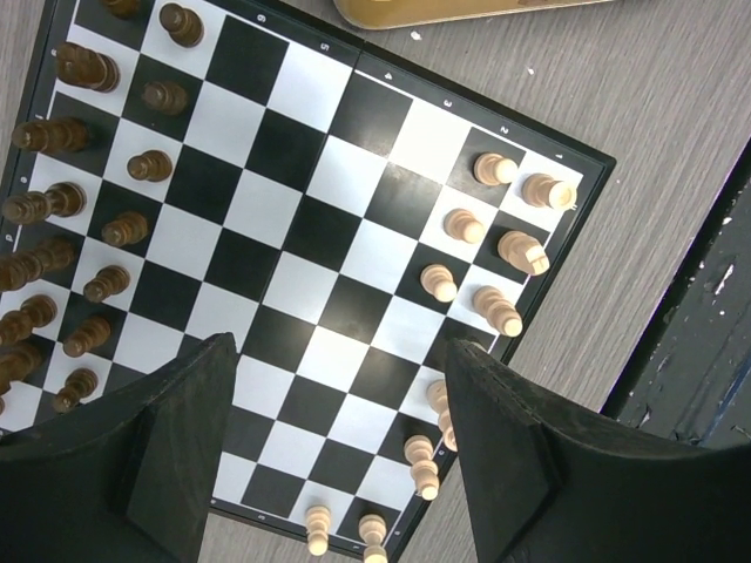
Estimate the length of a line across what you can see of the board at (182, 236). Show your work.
Real span ≈ 28.2 cm
Edges: (3, 179), (515, 344)
Span in the image = √((515 − 3)² + (344 − 179)²) = 538 px
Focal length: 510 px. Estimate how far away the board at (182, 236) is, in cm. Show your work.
Depth = focal length × real span / span in the image = 510 × 28.2 / 538 = 26.7 cm
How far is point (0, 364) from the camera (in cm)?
25.0
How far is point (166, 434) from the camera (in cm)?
9.3
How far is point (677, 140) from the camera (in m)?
0.272
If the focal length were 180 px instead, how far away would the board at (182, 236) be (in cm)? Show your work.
Depth = focal length × real span / span in the image = 180 × 28.2 / 538 = 9.4 cm
